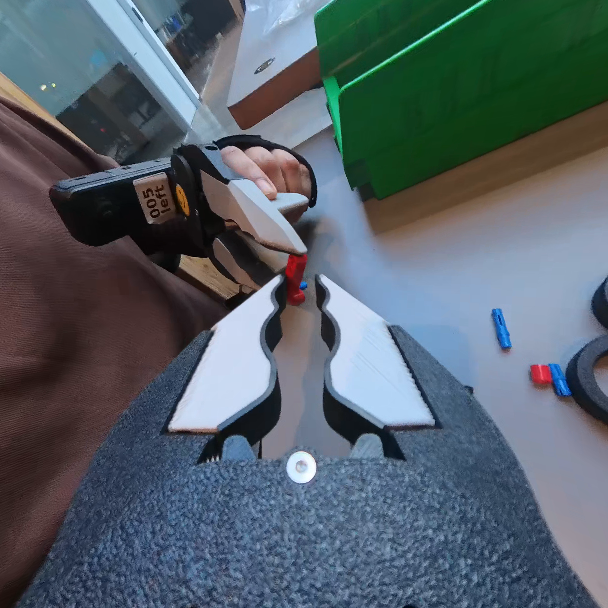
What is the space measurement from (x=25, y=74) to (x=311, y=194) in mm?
4474

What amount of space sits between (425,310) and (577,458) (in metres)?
0.097

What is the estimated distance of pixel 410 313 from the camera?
0.180 metres

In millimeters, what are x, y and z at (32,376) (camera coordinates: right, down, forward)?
(-182, 48, 171)

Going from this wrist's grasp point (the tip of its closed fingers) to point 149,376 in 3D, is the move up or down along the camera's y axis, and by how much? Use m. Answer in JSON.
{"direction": "down", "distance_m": 0.074}

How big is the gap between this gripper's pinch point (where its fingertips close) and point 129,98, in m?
4.636

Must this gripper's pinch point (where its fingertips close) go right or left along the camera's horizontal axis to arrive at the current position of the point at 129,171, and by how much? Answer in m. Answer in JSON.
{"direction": "left", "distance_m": 0.138}

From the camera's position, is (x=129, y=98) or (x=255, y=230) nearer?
(x=255, y=230)

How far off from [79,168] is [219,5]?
7166 millimetres

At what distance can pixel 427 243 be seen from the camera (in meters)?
0.199

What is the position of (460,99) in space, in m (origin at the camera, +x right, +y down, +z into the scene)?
(0.106, -0.138, 0.173)

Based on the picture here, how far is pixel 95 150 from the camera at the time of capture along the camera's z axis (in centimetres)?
328.0

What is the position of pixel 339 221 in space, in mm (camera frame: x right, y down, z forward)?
(36, -83, 257)

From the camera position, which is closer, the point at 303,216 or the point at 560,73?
the point at 560,73

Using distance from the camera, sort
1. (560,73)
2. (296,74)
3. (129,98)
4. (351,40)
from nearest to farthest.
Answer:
(560,73), (351,40), (296,74), (129,98)

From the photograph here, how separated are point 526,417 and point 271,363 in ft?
0.444

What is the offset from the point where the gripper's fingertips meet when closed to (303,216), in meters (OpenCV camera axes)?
(0.000, -0.085, 0.137)

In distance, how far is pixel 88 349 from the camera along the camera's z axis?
19.7 cm

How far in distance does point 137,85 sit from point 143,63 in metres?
0.256

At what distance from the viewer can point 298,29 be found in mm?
373

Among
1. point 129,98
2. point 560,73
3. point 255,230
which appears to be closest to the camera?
point 255,230

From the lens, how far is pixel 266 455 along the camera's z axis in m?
0.180

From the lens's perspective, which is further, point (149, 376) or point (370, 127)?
point (149, 376)

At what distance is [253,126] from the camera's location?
380 millimetres

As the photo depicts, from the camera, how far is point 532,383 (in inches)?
5.21

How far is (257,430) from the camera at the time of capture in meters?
0.071

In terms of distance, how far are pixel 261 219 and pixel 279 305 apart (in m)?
0.056
